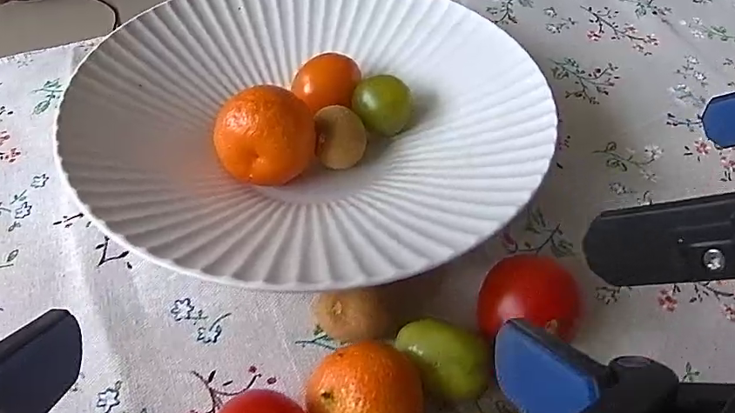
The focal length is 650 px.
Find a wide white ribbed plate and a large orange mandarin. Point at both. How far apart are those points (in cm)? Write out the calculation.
Wide white ribbed plate: at (436, 189), depth ≈ 24.7 cm
Large orange mandarin: at (262, 135), depth ≈ 25.1 cm
Gap in the image plane ≈ 7.0 cm
Depth gap = 25.1 − 24.7 = 0.4 cm
Straight-line distance = √(gap in the image plane² + depth gap²) = √(7.0² + 0.4²) = 7.0 cm
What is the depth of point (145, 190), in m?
0.243
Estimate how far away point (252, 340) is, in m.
0.228
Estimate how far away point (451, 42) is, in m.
0.305
